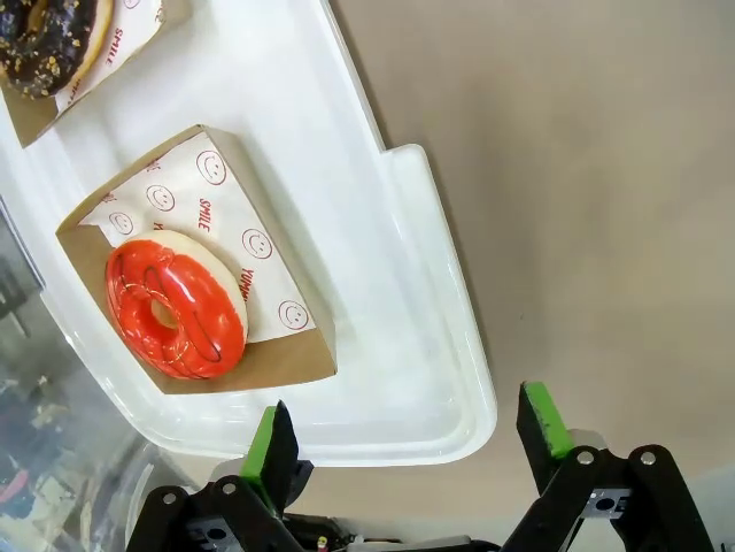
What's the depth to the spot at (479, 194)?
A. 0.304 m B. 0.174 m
B. 0.174 m
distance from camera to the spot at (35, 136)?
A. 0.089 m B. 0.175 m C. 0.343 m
B. 0.175 m
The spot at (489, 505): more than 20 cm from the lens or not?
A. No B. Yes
B. Yes
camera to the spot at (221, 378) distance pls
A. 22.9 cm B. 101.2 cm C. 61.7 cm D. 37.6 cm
A. 22.9 cm
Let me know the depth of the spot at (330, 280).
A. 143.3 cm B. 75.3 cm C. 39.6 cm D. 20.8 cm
D. 20.8 cm
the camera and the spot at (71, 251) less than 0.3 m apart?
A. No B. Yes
B. Yes
